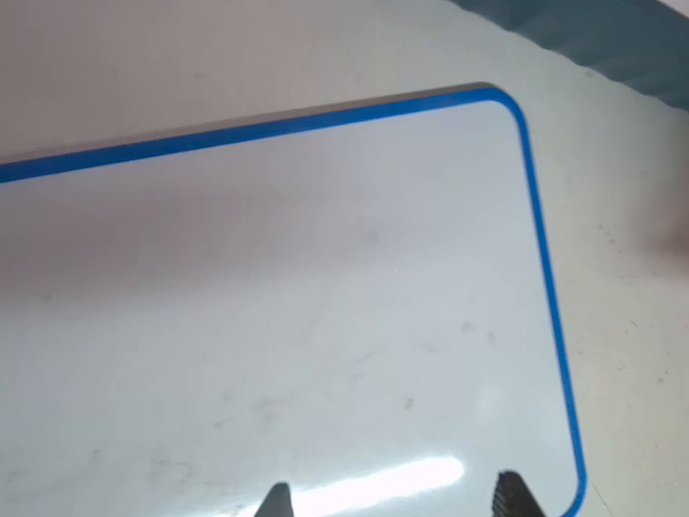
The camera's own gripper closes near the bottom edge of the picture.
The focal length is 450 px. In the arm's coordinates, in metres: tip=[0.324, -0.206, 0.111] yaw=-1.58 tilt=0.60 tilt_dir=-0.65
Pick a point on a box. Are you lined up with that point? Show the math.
Box: pixel (604, 15)
Going straight down, the gripper lands at: (286, 387)
Gap right in the picture ~ 0.114 m
Gap up in the picture ~ 0.138 m
Picture right, in the arm's axes = (cos(yaw), sin(yaw)) = (cos(-1.58), sin(-1.58)) = (-0.009, -1.000)
Picture up, in the arm's axes = (-sin(yaw), cos(yaw)) = (1.000, -0.009)
Move = gap right * picture right + gap up * picture up = 0.114 * (-0.009, -1.000) + 0.138 * (1.000, -0.009) = (0.137, -0.115) m
New position = tip + move = (0.324, -0.206) + (0.137, -0.115) = (0.461, -0.321) m
Distance to move = sqrt(0.137**2 + (-0.115)**2) = 0.179 m
Lined up (within 0.02 m)? 0.179 >= 0.02, so no
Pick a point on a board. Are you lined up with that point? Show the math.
Board: pixel (147, 312)
Going straight down, the gripper lands at: (286, 387)
Gap right in the picture ~ -0.051 m
Gap up in the picture ~ 0.032 m
Picture right, in the arm's axes = (cos(yaw), sin(yaw)) = (cos(-1.58), sin(-1.58)) = (-0.009, -1.000)
Picture up, in the arm's axes = (-sin(yaw), cos(yaw)) = (1.000, -0.009)
Move = gap right * picture right + gap up * picture up = -0.051 * (-0.009, -1.000) + 0.032 * (1.000, -0.009) = (0.032, 0.051) m
New position = tip + move = (0.324, -0.206) + (0.032, 0.051) = (0.356, -0.155) m
Distance to move = sqrt(0.032**2 + 0.051**2) = 0.060 m
Lined up (within 0.02 m)? 0.060 >= 0.02, so no
